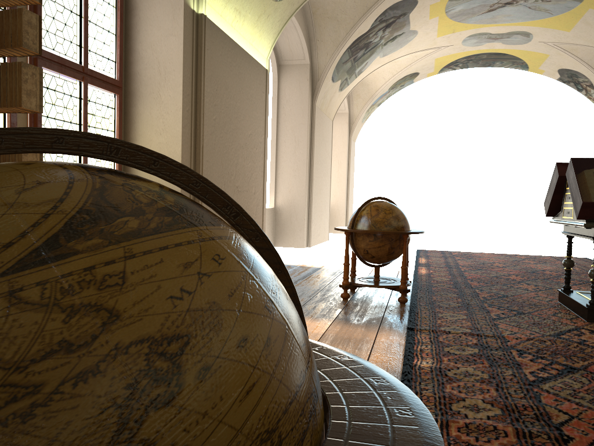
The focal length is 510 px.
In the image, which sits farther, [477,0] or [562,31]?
[562,31]

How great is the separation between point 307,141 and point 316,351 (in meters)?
13.8

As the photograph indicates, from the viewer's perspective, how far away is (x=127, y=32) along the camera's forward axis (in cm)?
720

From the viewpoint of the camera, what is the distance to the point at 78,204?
2.15 feet

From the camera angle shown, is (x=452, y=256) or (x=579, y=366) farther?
(x=452, y=256)

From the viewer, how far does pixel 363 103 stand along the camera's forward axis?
21944 mm

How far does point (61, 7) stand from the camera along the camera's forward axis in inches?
234

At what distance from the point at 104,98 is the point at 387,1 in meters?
9.25

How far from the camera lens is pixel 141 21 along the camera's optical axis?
7146 mm

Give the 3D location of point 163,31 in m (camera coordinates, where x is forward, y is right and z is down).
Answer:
(7.07, -1.84, -2.78)

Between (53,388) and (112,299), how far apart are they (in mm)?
109

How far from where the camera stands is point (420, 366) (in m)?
4.20

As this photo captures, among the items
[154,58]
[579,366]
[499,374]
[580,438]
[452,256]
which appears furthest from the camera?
[452,256]

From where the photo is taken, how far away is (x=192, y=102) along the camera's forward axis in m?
7.34

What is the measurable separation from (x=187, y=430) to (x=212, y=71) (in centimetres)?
776

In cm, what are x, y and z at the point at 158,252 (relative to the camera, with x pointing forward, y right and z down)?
(65, -17, 2)

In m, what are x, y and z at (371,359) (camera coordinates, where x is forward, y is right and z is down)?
(4.44, 0.64, 1.08)

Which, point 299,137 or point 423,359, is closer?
point 423,359

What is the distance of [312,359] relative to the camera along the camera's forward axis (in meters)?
0.85

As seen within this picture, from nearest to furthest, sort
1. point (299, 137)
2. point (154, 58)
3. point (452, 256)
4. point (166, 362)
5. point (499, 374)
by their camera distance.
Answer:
point (166, 362) → point (499, 374) → point (154, 58) → point (452, 256) → point (299, 137)

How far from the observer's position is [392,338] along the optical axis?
202 inches

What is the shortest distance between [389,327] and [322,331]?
2.54ft

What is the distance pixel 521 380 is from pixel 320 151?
12.8 m
